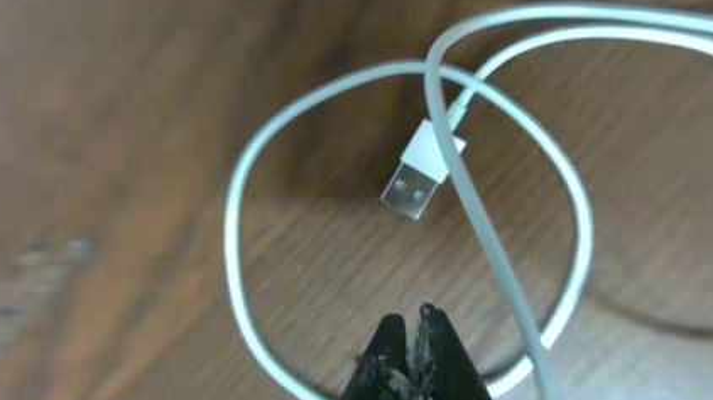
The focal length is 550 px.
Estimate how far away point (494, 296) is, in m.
0.155
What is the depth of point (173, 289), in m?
0.171
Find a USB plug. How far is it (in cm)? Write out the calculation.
Pixel: (418, 178)
Endpoints: (400, 159), (442, 180)
Size in the image = √((442 − 400)² + (180 − 159)²) = 47 px
Real size ≈ 1.3 cm
Distance = focal length × real size ÷ size in the image = 550 × 1.3 ÷ 47 = 15.2 cm
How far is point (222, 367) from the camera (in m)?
0.168
